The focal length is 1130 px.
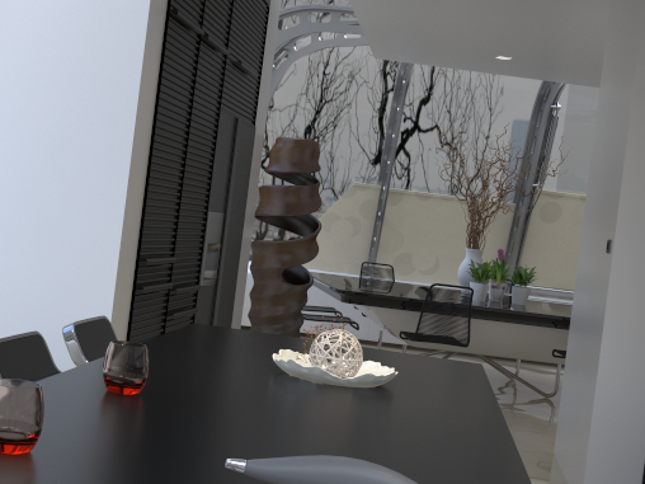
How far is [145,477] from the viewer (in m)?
1.68

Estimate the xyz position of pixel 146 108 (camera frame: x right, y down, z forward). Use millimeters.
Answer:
(-727, -551, 4606)

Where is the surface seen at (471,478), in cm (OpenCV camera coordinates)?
(26, 41, 200)

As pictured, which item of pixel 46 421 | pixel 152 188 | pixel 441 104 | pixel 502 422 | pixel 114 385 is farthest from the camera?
pixel 441 104

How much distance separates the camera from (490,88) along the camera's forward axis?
1230 centimetres

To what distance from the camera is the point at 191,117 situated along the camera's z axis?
5326 millimetres

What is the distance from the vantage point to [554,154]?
12657 millimetres

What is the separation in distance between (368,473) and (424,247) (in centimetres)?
1197

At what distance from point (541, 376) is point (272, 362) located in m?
8.74

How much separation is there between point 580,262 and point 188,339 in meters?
4.15

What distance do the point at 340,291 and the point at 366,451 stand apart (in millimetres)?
6829

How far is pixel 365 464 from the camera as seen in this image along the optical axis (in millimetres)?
885

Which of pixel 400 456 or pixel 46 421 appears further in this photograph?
pixel 400 456

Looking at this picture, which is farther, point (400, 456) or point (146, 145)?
point (146, 145)

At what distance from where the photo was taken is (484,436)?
8.04 ft

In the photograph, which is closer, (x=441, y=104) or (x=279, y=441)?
(x=279, y=441)

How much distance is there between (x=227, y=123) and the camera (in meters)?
6.15

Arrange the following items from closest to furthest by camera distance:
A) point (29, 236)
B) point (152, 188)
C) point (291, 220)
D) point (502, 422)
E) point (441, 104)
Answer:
point (502, 422) → point (29, 236) → point (152, 188) → point (291, 220) → point (441, 104)

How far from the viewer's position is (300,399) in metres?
2.61

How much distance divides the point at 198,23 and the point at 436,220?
769 centimetres

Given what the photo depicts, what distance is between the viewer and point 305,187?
307 inches

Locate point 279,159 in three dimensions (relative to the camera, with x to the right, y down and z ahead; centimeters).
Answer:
(-30, -57, 783)

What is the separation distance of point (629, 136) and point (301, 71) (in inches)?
263
